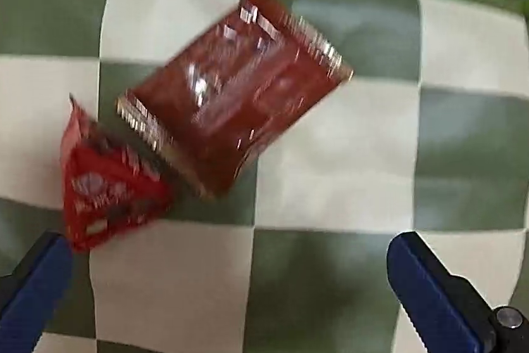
Tapping the small red packet at (x=114, y=192) on its left side as the camera sees it: will that move the small red packet at (x=114, y=192) away from the dark red packet at (x=261, y=66)?
(A) no
(B) yes
A
If y counts upward from the bottom of the image, does min(y of the dark red packet at (x=261, y=66), y of the small red packet at (x=114, y=192)) equal the y of the dark red packet at (x=261, y=66)?
(A) no
(B) yes
A
Which side of the dark red packet at (x=261, y=66), right or left in the camera view, faces away from the small red packet at (x=114, y=192)?
(A) right
(B) left
A
If the photo is cropped starting at the upper edge, would the small red packet at (x=114, y=192) be removed before the dark red packet at (x=261, y=66)?
(A) no
(B) yes
A
